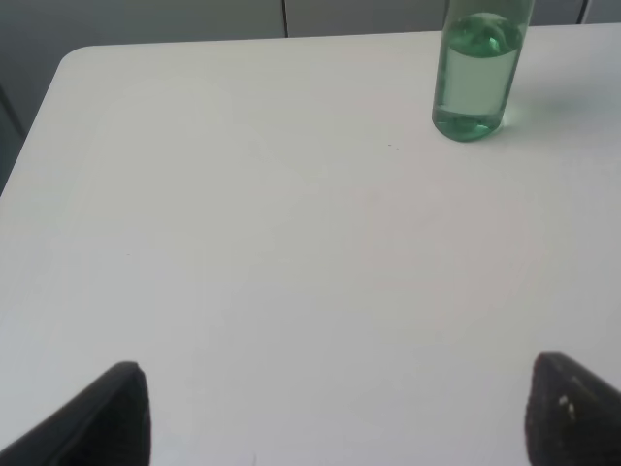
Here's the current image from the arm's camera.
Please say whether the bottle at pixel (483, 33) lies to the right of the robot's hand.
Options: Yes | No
Yes

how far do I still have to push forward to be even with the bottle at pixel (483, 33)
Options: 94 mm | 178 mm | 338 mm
338 mm

